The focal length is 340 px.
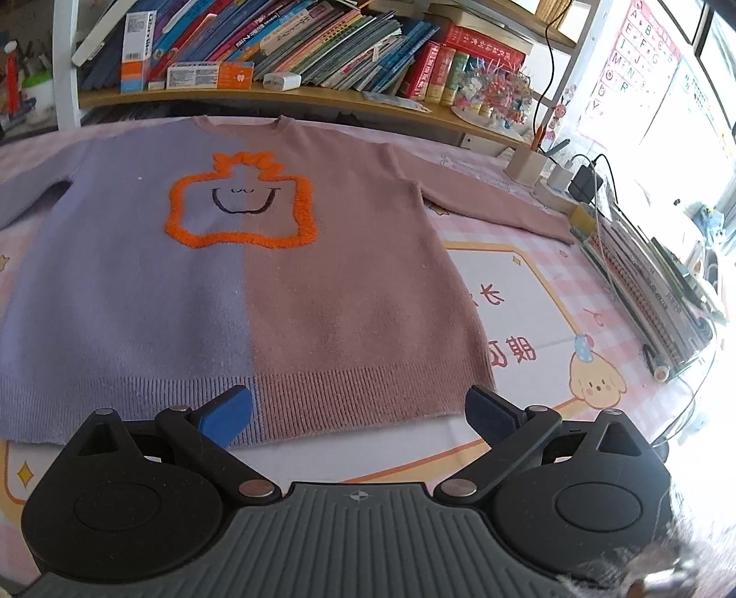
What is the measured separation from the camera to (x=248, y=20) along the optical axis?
405 mm

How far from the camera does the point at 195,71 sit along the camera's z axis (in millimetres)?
409

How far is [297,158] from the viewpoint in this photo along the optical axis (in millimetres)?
383

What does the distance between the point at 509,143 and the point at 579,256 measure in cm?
35.4

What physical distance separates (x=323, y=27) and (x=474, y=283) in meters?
0.517

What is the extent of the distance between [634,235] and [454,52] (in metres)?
0.521

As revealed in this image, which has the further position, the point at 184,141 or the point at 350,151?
the point at 350,151

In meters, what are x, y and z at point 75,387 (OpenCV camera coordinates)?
(-0.167, 0.048, 0.150)

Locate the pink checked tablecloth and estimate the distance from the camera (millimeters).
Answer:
[574, 285], 379 millimeters

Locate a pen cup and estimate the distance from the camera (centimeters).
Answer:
[525, 166], 54.3 centimeters

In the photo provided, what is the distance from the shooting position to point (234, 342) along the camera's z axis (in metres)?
0.202

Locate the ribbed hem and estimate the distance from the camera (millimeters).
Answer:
(321, 391), 200 millimeters

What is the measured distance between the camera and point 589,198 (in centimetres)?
51.8

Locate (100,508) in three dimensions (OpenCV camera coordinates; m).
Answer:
(-0.046, 0.036, 0.040)

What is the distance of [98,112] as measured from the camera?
1.340ft

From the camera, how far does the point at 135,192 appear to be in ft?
0.899

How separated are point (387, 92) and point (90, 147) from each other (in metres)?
0.541

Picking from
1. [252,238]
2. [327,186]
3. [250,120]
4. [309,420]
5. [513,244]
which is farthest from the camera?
[250,120]

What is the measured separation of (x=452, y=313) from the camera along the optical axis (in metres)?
0.268

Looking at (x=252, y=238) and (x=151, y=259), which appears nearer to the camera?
(x=151, y=259)
